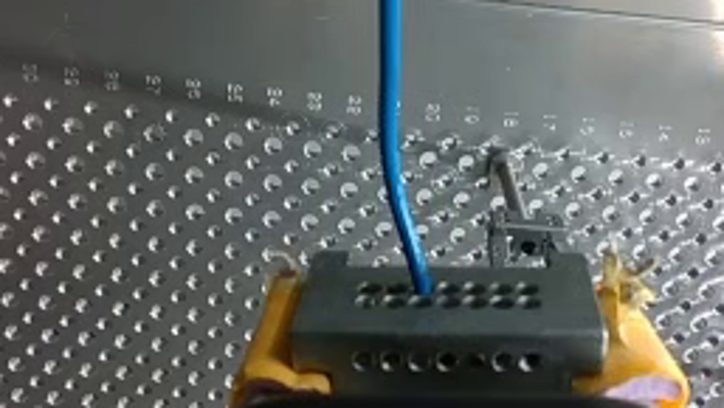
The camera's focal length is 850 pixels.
Input: Find the distance between point x=511, y=60 and the camera.
Output: Its depth is about 16.8 inches.
Input: Could you estimate how far point x=311, y=164 is from the camera?
Output: It's roughly 17.7 inches from the lens.
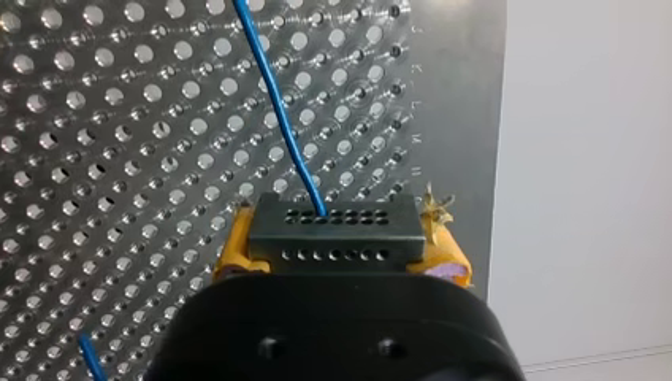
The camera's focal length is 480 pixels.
Input: Find the distance between point x=591, y=216 and the camera.
Output: Its depth is about 44.6 inches.
Input: Could you estimate how far point x=162, y=177 is from the camera?
Output: It's roughly 11.9 inches from the lens.
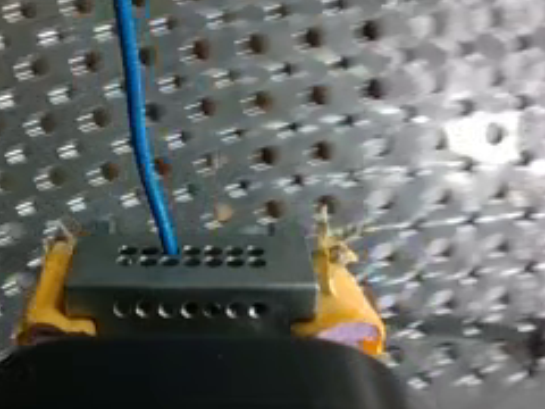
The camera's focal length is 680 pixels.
Input: Find the distance between the connector @ x=187, y=278 and the camera.
Output: Its depth is about 4.7 inches.
Input: Could you estimate how far point x=178, y=48 is from the camera?
Output: It's roughly 9.7 inches from the lens.
